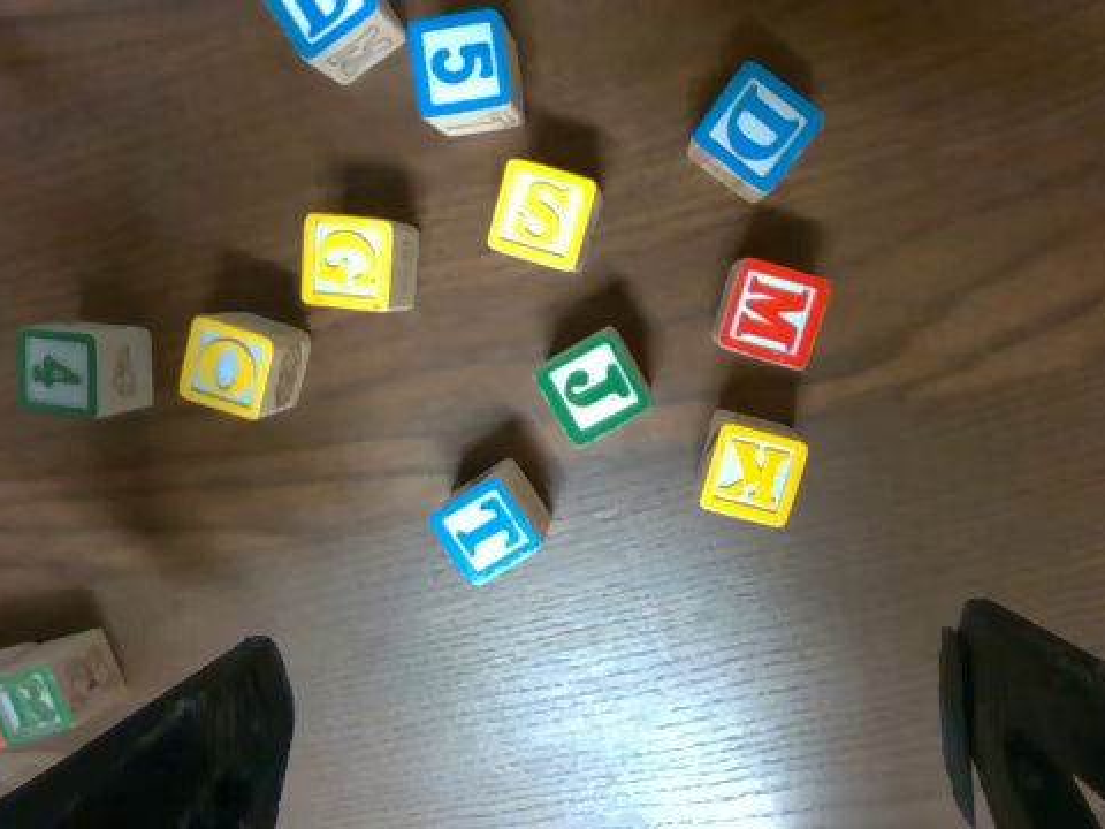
If y increases upward from the bottom of the image, is the y of the yellow cube at pixel (546, 210) minus the y of the blue-lettered cube at pixel (463, 56) negative or positive?
negative
If a horizontal line sweeps down the photo from its top edge, which would it touch first, the yellow cube at pixel (546, 210) or the blue-lettered cube at pixel (463, 56)?
the blue-lettered cube
